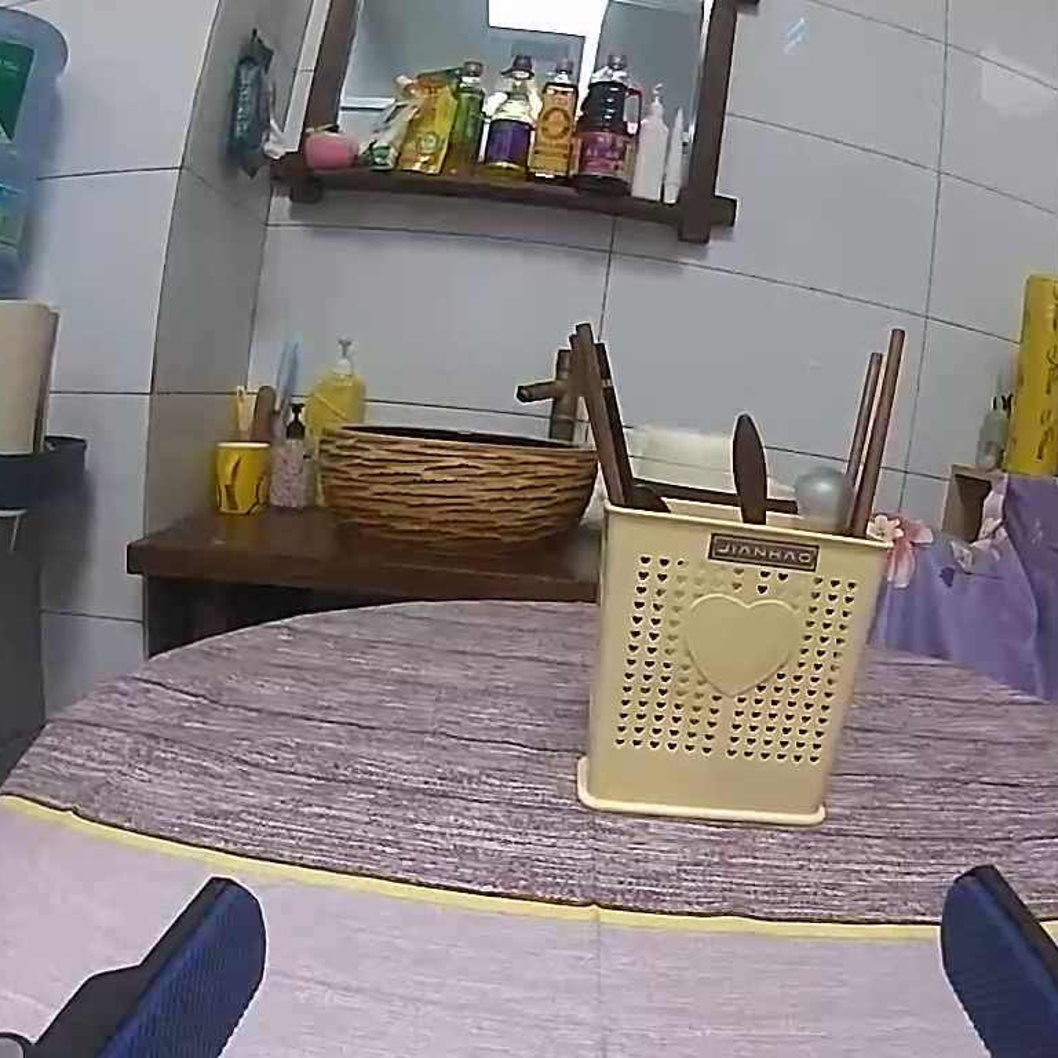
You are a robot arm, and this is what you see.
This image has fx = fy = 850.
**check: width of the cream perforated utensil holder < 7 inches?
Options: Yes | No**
Yes

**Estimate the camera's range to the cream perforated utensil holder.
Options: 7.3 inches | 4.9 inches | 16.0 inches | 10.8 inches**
16.0 inches

